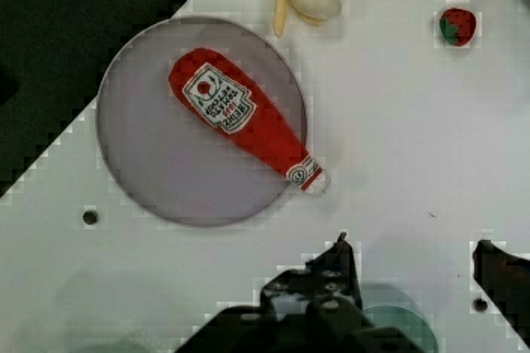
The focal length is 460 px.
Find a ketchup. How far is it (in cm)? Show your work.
Position in the image: (246, 116)
Opposite edges: (178, 62), (326, 173)
Span in the image = sqrt((326 - 178)**2 + (173 - 62)**2) = 185 px
Physical span ~ 20.1 cm
Depth = focal length * physical span / span in the image = 460 * 20.1 / 185 = 50.0 cm
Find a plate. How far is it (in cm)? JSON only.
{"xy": [151, 165], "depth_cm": 52.2}
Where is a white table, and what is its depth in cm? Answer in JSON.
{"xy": [466, 142], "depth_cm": 55.6}
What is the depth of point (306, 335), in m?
0.102
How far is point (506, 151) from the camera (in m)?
0.558
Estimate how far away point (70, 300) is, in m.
0.546
